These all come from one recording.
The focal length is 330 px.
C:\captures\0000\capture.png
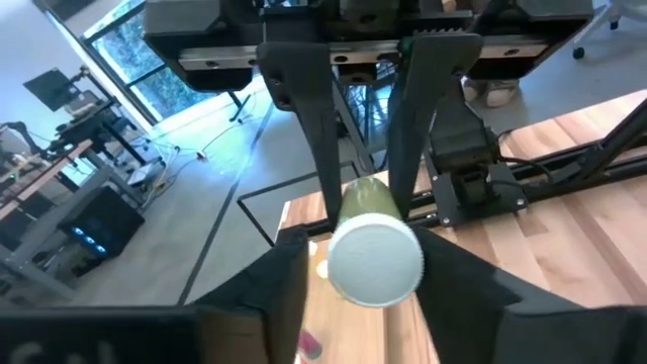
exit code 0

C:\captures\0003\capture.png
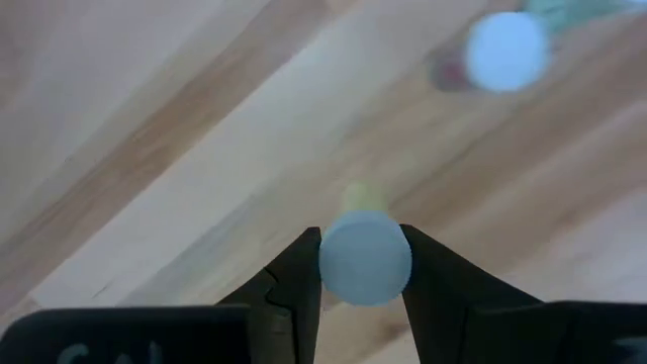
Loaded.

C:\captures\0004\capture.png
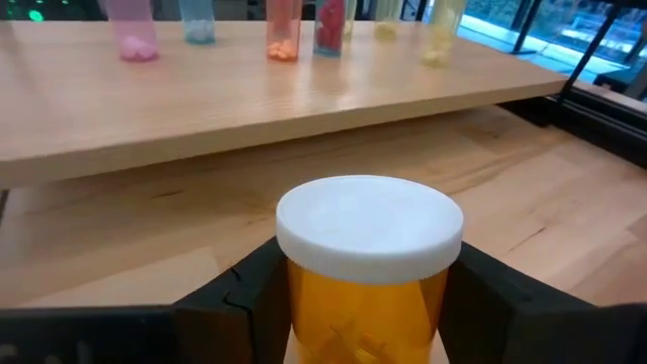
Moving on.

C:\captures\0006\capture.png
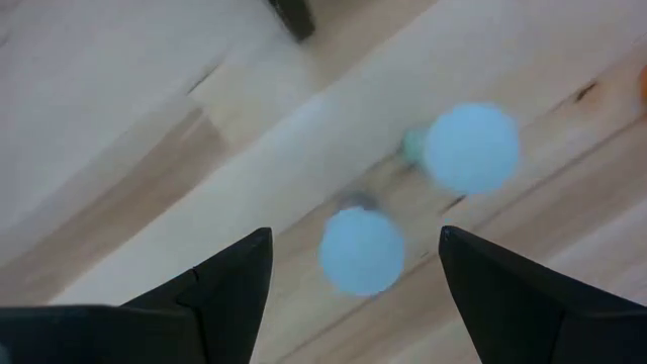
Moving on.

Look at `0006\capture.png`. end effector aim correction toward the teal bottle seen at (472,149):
0.032 metres to the right / 0.033 metres up
